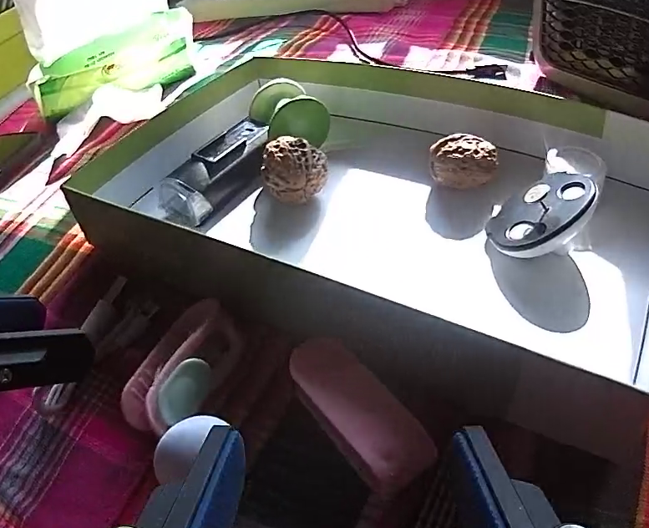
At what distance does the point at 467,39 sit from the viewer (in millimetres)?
379

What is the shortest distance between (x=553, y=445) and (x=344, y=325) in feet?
0.240

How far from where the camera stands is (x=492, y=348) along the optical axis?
122 millimetres

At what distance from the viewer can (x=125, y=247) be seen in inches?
8.07

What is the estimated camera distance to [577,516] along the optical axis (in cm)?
11.6

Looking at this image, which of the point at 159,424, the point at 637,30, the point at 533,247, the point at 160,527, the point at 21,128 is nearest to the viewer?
the point at 160,527

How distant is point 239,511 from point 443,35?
1.268 feet

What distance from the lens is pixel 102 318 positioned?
195 mm

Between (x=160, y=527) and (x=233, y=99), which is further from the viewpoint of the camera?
(x=233, y=99)

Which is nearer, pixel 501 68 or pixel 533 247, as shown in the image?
pixel 533 247

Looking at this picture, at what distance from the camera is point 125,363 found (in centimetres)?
17.9

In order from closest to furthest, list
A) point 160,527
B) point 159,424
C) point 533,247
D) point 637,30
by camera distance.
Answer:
point 160,527, point 159,424, point 533,247, point 637,30

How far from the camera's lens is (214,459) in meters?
0.100

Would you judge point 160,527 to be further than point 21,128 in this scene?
No

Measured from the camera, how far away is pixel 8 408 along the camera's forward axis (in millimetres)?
170

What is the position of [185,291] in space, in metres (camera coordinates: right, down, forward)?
(-0.055, 0.010, 0.200)

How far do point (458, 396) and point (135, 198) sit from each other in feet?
0.618

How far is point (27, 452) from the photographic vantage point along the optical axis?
15.5cm

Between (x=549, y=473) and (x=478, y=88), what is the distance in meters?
0.178

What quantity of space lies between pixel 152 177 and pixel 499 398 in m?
0.203

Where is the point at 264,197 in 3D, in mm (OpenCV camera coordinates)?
(-28, -31, 238)

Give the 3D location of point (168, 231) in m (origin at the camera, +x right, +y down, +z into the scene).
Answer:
(-0.055, -0.012, 0.175)
